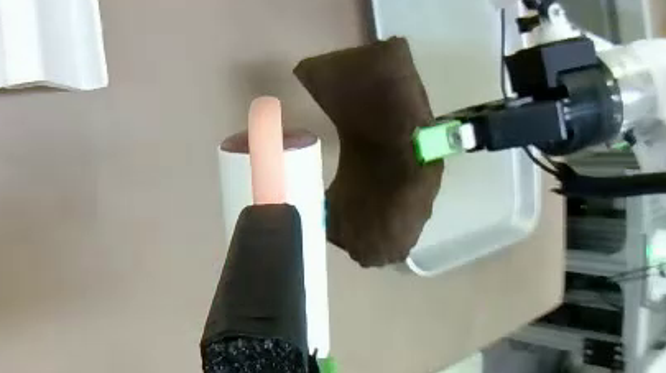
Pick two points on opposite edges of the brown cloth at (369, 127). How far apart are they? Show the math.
Actual size ≈ 15.3 cm
Edges: (354, 49), (397, 261)
Apparent size = √((397 - 354)² + (261 - 49)²) = 216 px
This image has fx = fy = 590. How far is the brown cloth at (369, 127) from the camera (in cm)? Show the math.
Distance from the camera = focal length · actual size / apparent size = 590 · 15.3 / 216 = 41.8 cm
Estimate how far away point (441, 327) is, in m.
0.721
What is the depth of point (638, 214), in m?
1.717
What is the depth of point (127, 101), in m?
0.459
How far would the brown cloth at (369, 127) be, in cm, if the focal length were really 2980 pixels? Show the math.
Distance from the camera = focal length · actual size / apparent size = 2980 · 15.3 / 216 = 211.1 cm
